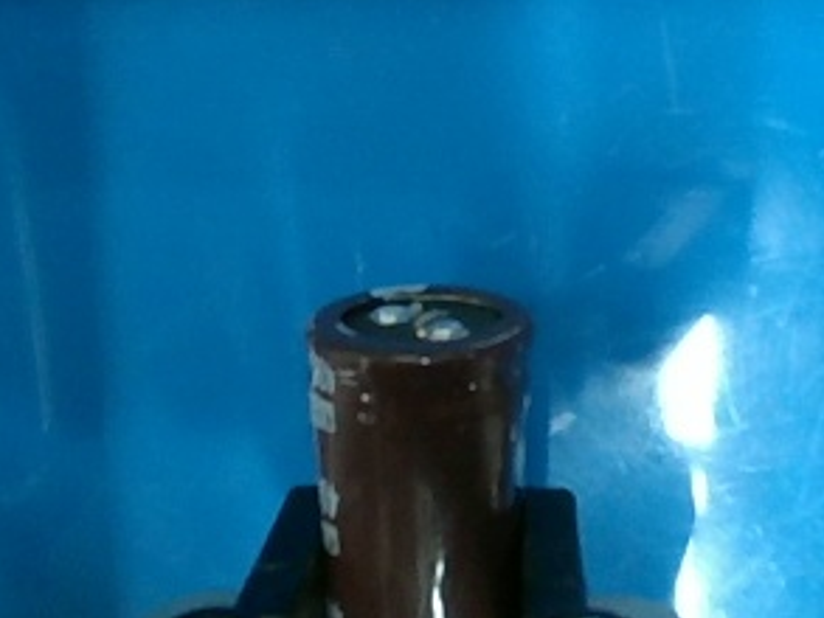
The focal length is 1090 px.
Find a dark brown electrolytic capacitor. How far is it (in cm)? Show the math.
Pixel: (414, 366)
Edge pixels: (324, 540), (516, 540)
Span in pixels = 516 − 324 = 192 px
Real span ≈ 2.4 cm
Depth = focal length × real span ÷ span in pixels = 1090 × 2.4 ÷ 192 = 13.6 cm
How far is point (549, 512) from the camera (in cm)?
15.2
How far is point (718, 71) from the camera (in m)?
0.156
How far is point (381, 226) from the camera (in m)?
0.162
